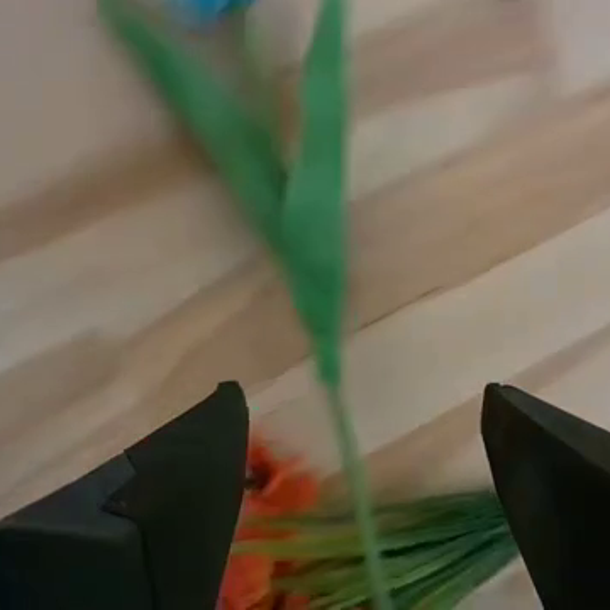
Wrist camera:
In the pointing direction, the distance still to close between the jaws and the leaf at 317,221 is 0.074 metres.
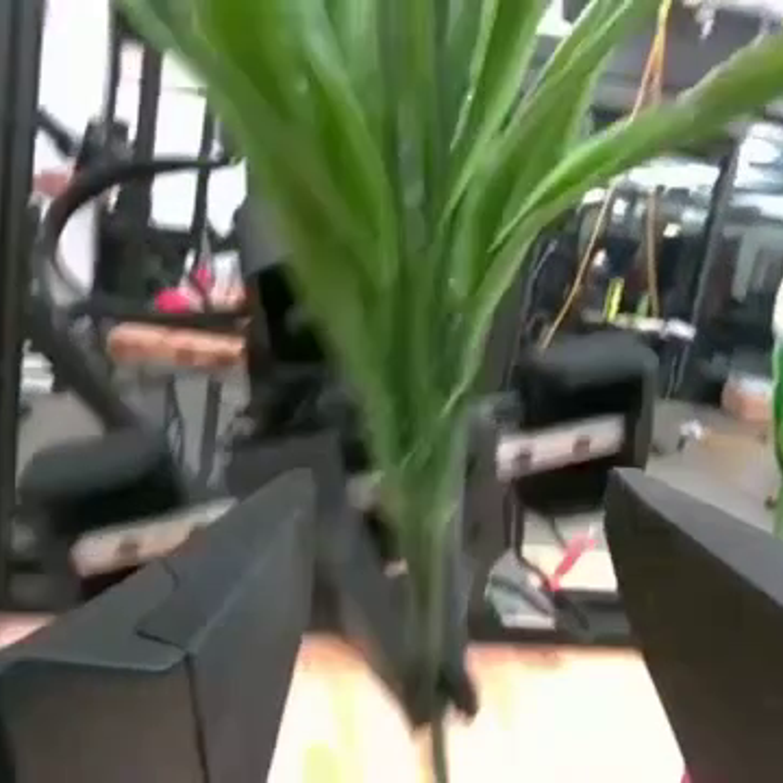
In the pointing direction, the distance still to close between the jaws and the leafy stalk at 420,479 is 0.019 metres.
